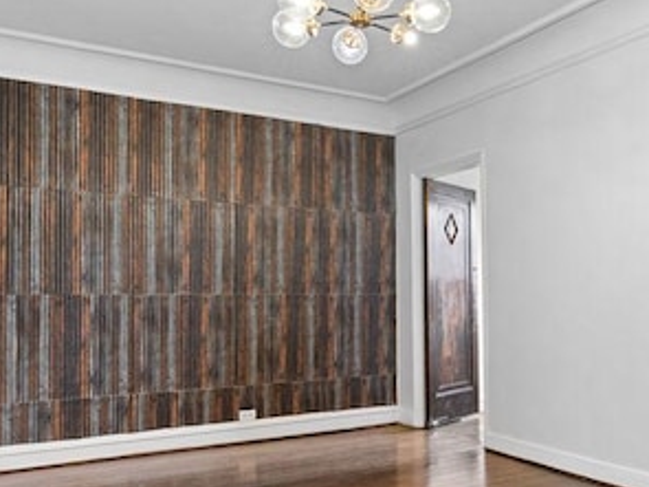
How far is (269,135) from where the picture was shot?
6284 mm

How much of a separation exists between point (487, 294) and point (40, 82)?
12.1 ft

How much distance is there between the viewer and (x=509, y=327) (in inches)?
203

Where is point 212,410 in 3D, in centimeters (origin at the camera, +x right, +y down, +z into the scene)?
(-91, 140, 582)

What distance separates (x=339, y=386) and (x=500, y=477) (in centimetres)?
217

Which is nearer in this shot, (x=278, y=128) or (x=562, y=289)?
(x=562, y=289)

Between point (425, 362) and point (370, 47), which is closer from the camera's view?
point (370, 47)

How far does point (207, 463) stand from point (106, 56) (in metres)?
3.17

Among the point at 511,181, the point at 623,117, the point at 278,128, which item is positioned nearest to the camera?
the point at 623,117

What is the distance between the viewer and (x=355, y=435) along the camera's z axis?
6.06m

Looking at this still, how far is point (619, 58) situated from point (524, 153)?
101cm

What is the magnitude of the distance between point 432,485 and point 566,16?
126 inches

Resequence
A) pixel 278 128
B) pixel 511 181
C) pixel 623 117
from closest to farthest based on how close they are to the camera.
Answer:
pixel 623 117 < pixel 511 181 < pixel 278 128

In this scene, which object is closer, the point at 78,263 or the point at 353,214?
the point at 78,263

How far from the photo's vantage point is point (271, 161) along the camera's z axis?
6264 millimetres

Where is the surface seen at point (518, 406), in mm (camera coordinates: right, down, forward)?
(1468, 1232, 5015)

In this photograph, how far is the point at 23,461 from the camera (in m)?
5.22

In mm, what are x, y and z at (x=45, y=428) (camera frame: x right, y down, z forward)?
(-2017, 1375, 5317)

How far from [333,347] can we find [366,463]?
1540 mm

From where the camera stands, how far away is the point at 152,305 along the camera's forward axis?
572 cm

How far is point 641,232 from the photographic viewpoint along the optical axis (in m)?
4.07

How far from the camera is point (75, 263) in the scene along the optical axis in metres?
5.52

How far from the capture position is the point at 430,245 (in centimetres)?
656
